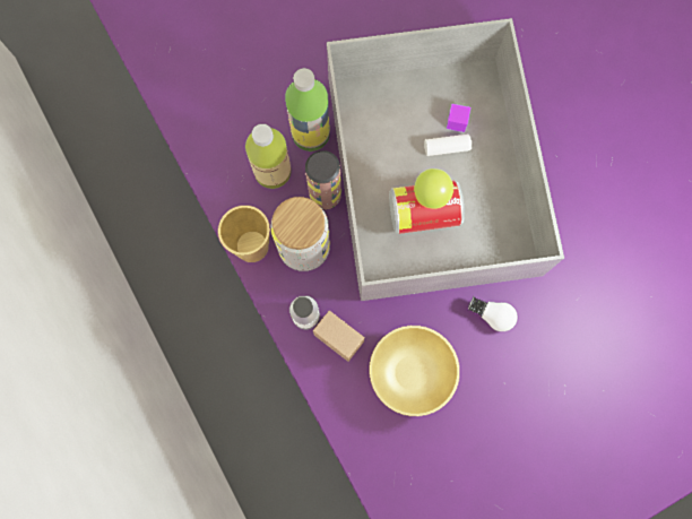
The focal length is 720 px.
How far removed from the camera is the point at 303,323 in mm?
1105

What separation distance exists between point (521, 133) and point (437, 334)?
1.171ft

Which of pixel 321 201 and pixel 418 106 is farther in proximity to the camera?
pixel 418 106

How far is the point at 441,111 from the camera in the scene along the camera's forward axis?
1.249 m

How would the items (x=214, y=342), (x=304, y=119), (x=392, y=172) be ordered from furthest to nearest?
(x=214, y=342) > (x=392, y=172) > (x=304, y=119)

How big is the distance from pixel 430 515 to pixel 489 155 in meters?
0.591

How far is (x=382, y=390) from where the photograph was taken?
3.647 ft

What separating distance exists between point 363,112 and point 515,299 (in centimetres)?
40.8

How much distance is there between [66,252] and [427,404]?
2.523ft

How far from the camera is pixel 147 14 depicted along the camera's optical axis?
1.301m

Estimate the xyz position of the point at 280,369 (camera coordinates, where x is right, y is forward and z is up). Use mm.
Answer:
(-163, 1815, -276)

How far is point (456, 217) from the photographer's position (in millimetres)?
1141

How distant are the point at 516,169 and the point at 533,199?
0.084 m

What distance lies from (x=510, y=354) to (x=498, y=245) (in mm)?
178

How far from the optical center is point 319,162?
3.568 feet

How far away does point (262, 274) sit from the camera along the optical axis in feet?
3.883

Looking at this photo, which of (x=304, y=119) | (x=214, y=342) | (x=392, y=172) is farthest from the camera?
(x=214, y=342)

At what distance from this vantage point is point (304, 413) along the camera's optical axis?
1.788 meters

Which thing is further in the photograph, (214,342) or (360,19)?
(214,342)

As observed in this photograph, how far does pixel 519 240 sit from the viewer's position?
46.94 inches

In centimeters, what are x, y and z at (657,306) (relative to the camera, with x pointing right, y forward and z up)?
(50.2, 116.7, -7.7)

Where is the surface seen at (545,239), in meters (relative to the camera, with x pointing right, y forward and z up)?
(0.310, 1.125, 0.032)

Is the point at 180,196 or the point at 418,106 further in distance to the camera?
the point at 180,196
